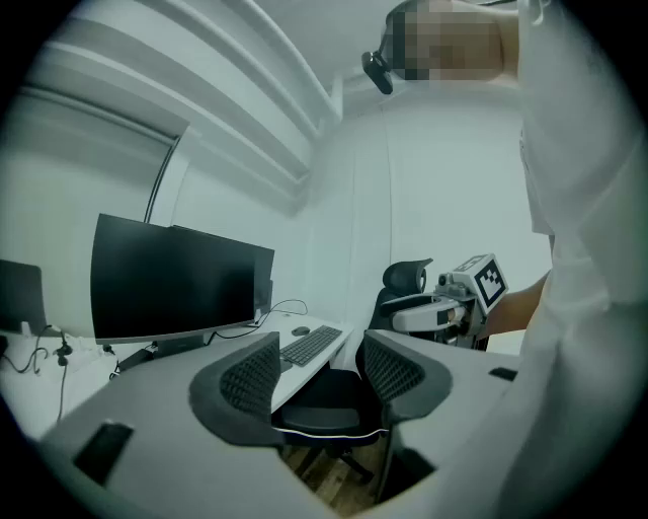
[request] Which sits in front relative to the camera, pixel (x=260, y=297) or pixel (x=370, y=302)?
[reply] Pixel (x=260, y=297)
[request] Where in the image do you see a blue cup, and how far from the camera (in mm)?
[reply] Not visible
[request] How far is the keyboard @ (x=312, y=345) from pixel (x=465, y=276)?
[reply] About 671 mm
